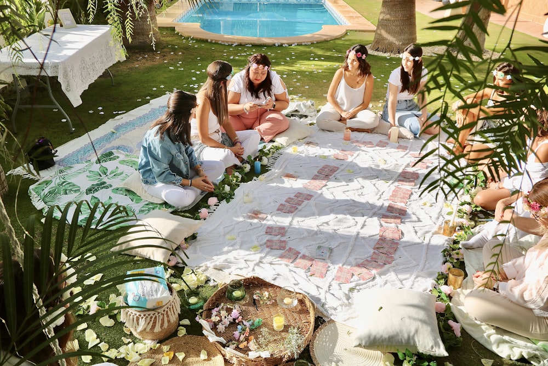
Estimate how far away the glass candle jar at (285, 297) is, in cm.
289.8
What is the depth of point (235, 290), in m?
2.875
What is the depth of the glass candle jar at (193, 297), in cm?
297.1
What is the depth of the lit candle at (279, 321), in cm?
269.5
